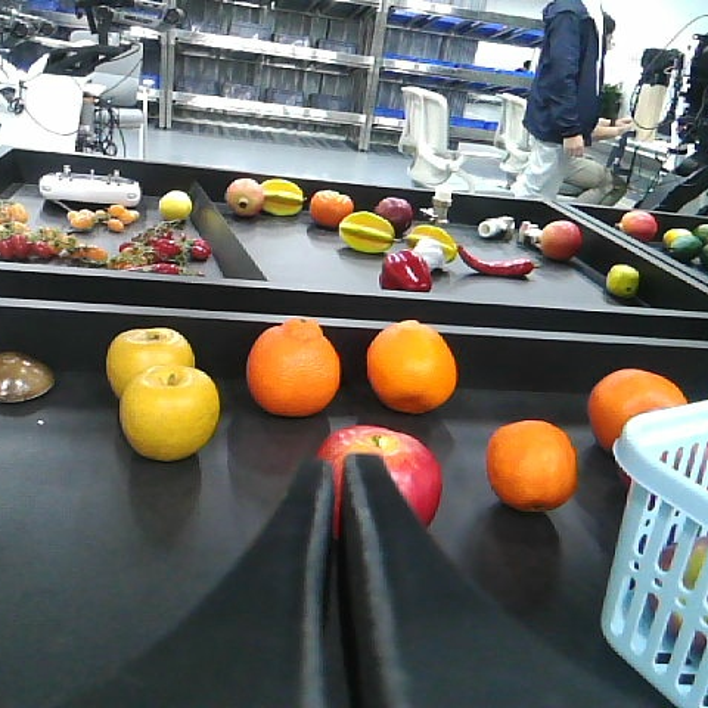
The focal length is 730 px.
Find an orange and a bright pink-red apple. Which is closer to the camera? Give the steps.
Orange: at (409, 362), depth ≈ 73.1 cm
Bright pink-red apple: at (559, 242), depth ≈ 142.0 cm
Depths: 73.1 < 142.0
Answer: orange
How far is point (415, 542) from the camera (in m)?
0.090
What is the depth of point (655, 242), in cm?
167.7
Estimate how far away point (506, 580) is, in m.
0.541
